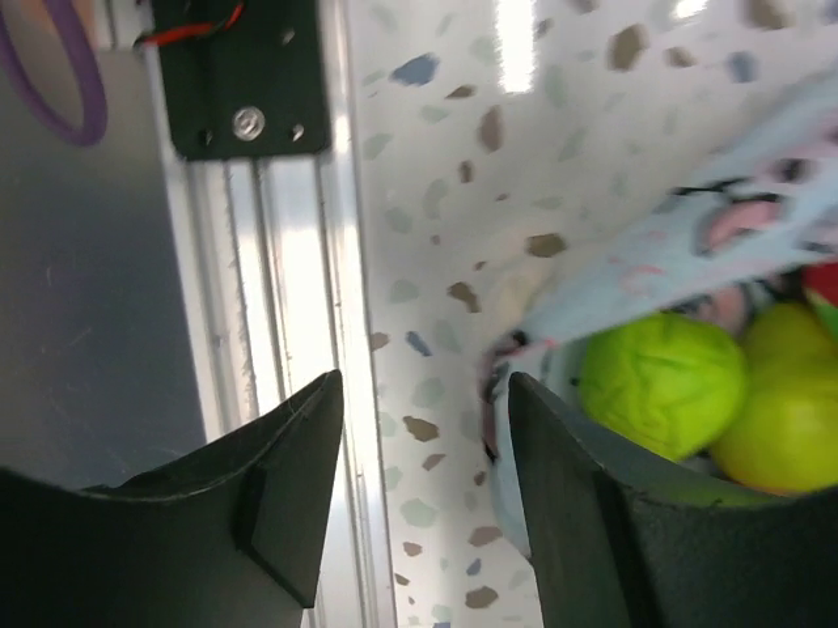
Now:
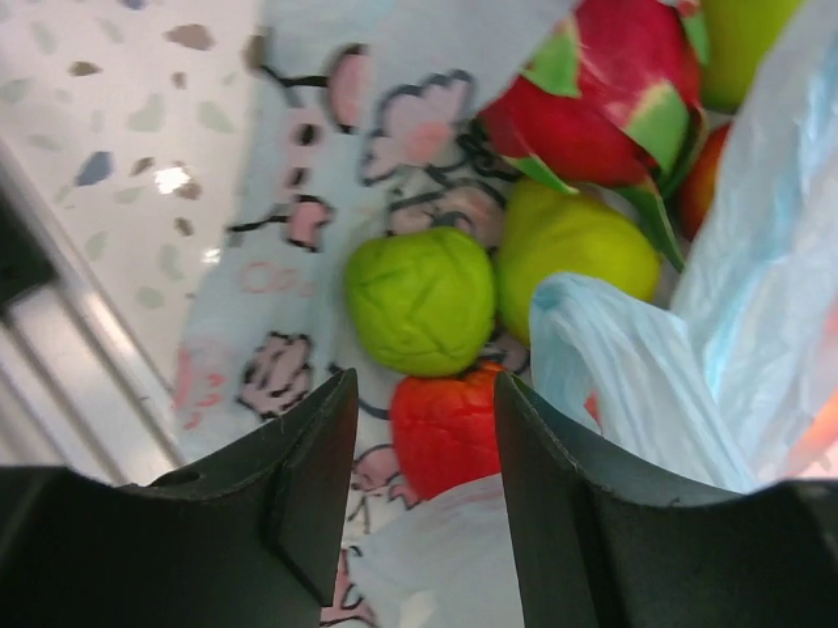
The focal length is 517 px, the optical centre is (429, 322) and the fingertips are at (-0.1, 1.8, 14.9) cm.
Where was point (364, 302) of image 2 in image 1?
[629, 371]
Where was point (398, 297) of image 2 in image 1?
[668, 389]
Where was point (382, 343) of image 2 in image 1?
[621, 412]
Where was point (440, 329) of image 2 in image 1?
[686, 432]
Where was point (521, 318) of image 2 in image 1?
[744, 459]
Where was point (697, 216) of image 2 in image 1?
out of view
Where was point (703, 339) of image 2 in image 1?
out of view
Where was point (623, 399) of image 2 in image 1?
out of view
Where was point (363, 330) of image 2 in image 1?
[608, 391]
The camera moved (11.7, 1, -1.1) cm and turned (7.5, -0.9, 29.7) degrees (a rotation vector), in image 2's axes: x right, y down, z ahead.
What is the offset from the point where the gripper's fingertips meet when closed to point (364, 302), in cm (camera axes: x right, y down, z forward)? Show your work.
In image 1: (629, 371)
Lens distortion: small
Without the rotation = (629, 371) rotated by (-7.5, 0.9, -29.7) degrees = (655, 328)
Parallax in x = 655 - 364 = 291 px
Pixels from centre = 655 - 429 = 226 px
Depth = (focal length · move right - pixels from centre · move ahead) / parallax = (517 · 11.7 - 226 · (-1.1)) / 291 = (6048.9 - (-248.6)) / 291 = 6297.5 / 291 = 21.6 cm
Right of the camera = (x - centre x) · depth / focal length = (364 - 429) · 21.6 / 517 = -2.7 cm
Down from the camera = (y - centre y) · depth / focal length = (302 - 322) · 21.6 / 517 = -0.8 cm
From the fingertips = (right, down, depth) - fingertips = (-2.7, -0.8, 21.6) - (-0.1, 1.8, 14.9) = (-2.6, -2.6, 6.7) cm
Between the fingers? no
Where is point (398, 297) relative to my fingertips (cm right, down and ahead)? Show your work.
In image 1: (668, 389)
Lens distortion: small
Without the rotation = (668, 389) rotated by (-7.5, 0.9, -29.7) degrees = (699, 324)
Parallax in x = 699 - 398 = 301 px
Pixels from centre = 699 - 429 = 270 px
Depth = (focal length · move right - pixels from centre · move ahead) / parallax = (517 · 11.7 - 270 · (-1.1)) / 301 = (6048.9 - (-297)) / 301 = 6345.9 / 301 = 21.1 cm
Right of the camera = (x - centre x) · depth / focal length = (398 - 429) · 21.1 / 517 = -1.3 cm
Down from the camera = (y - centre y) · depth / focal length = (297 - 322) · 21.1 / 517 = -1.0 cm
From the fingertips = (right, down, depth) - fingertips = (-1.3, -1.0, 21.1) - (-0.1, 1.8, 14.9) = (-1.2, -2.8, 6.2) cm
Between the fingers? no
